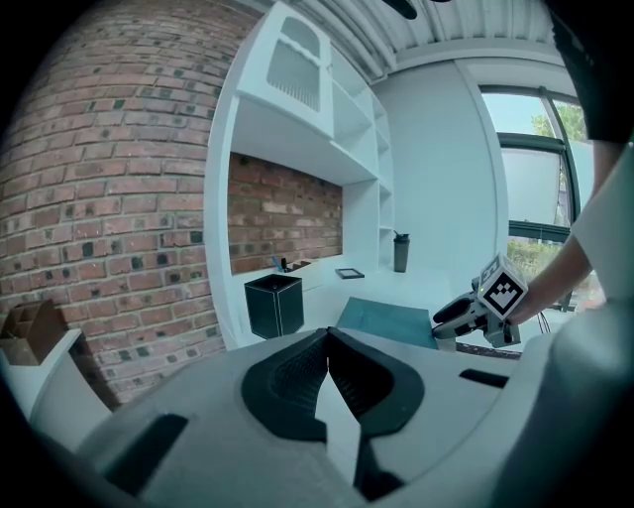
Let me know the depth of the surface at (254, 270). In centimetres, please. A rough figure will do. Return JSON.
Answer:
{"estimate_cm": 58}
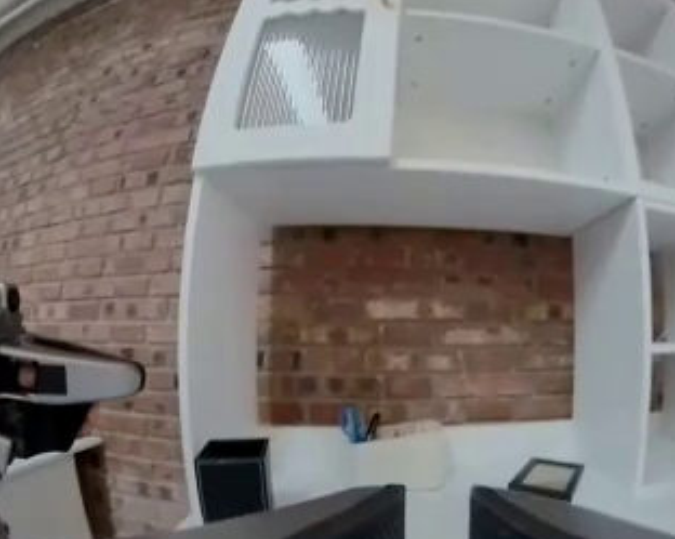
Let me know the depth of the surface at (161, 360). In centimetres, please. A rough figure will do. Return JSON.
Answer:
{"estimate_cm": 80}
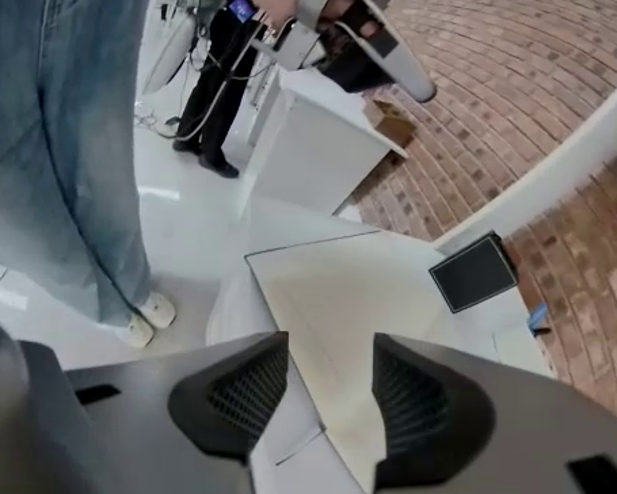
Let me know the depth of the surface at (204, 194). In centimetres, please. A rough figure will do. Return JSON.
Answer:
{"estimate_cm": 96}
